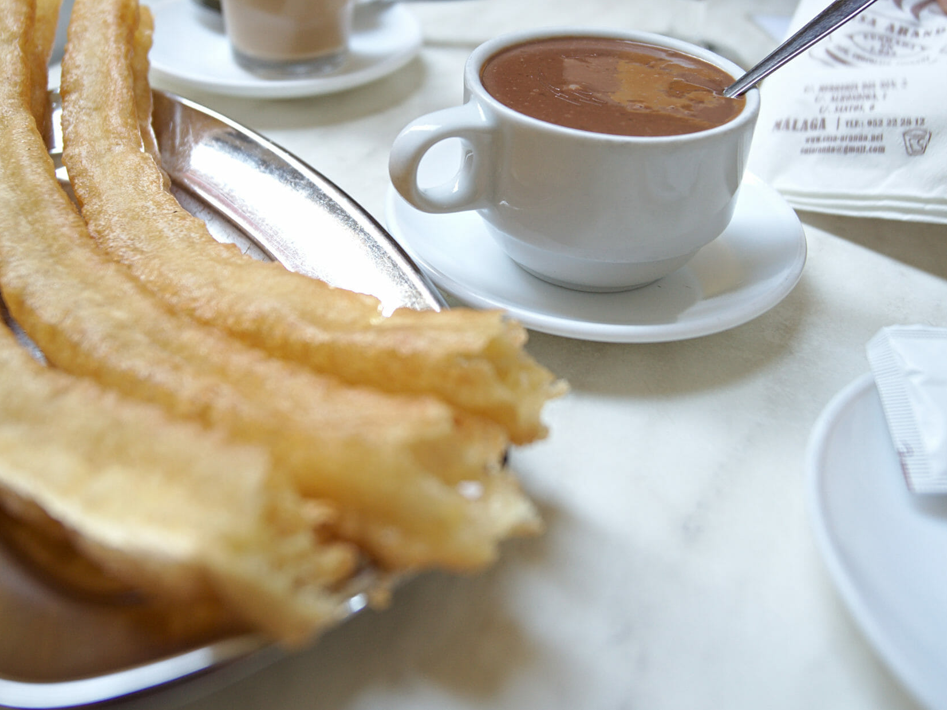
1. Can I get the width of the white ceramic cup at 583,180?
A: 3.3 in
B: 2.2 in
C: 1.5 in
A
2. In this picture, how far from the camera is the white ceramic cup at 583,180?
A: 8.2 in
B: 4.7 in
C: 14.2 in
D: 24.7 in
C
3. How long is the white saucer at 618,316 at its longest point?
A: 9.9 in
B: 18.5 in
C: 34.5 in
D: 5.3 in
D
4. Which is further into the scene, the white saucer at 618,316 or the white paper napkin at 888,99?
A: the white saucer
B: the white paper napkin
B
